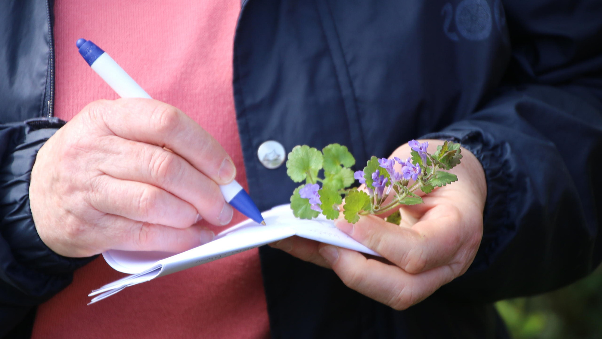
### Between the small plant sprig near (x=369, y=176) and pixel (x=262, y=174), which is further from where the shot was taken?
pixel (x=262, y=174)

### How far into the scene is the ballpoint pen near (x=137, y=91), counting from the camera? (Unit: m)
about 0.26 m

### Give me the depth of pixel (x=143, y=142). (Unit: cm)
about 24 cm

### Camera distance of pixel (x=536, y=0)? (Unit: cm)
about 36 cm

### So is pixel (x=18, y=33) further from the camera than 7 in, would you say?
yes

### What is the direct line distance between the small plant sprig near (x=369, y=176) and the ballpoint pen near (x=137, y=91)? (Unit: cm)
about 14 cm

